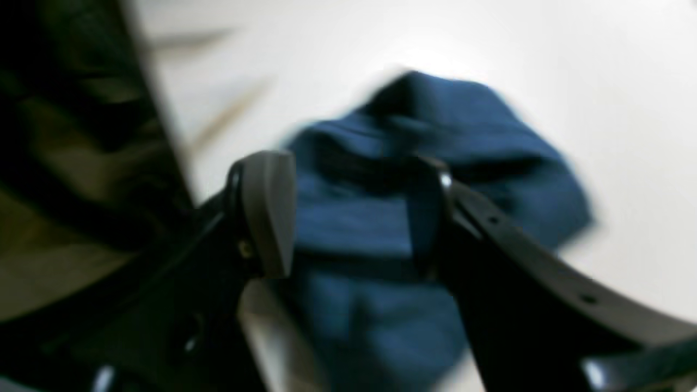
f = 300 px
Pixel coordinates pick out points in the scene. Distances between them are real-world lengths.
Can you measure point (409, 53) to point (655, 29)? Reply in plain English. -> The 3D distance between point (409, 53) and point (655, 29) comes to 25.5 cm.
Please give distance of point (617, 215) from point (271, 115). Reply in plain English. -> distance from point (617, 215) to point (271, 115) is roughly 29.0 cm
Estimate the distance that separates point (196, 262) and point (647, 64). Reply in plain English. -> The distance of point (196, 262) from point (647, 64) is about 40.7 cm.
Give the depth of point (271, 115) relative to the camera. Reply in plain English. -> Point (271, 115) has a depth from the camera of 26.0 cm.
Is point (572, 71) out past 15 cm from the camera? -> yep
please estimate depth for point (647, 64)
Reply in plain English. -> The distance from the camera to point (647, 64) comes out to 27.8 cm.
